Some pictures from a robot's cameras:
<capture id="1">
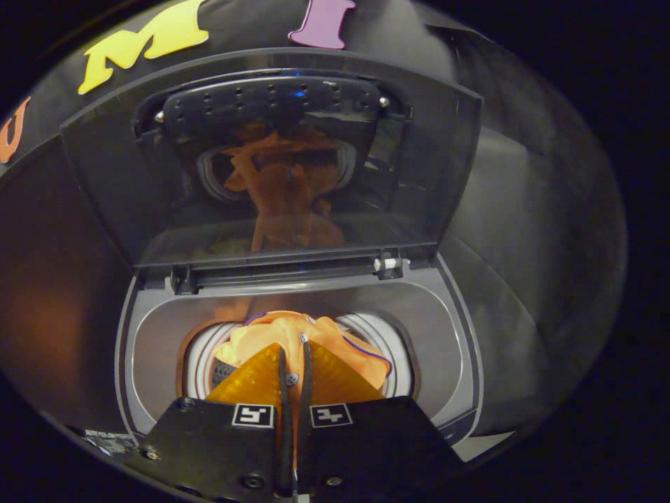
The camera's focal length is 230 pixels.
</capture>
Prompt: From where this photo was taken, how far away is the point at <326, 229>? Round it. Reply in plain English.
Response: Its depth is about 23cm.

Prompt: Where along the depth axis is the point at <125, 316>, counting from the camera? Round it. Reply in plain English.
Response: I'd estimate 17cm.

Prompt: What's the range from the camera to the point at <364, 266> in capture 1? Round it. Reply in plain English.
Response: It's about 26cm away.

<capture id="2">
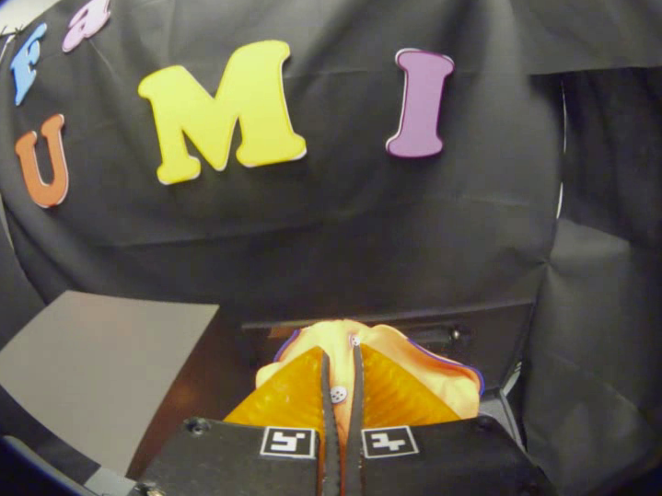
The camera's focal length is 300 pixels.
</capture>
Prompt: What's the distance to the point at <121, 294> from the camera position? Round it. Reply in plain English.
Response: I'd estimate 80cm.

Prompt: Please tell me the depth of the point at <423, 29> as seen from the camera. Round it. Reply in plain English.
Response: It's 44cm away.

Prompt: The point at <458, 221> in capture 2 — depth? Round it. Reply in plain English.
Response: The depth is 66cm.

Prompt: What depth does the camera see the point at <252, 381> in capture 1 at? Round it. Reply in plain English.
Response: I'd say 8cm.

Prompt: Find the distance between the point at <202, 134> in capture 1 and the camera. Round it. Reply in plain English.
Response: I'd estimate 12cm.

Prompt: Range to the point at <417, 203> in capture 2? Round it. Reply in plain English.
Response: Somewhere near 66cm.

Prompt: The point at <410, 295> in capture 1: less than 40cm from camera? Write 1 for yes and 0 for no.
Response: 1

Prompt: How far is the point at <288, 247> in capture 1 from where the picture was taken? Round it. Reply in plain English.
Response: The point at <288, 247> in capture 1 sits about 23cm away.

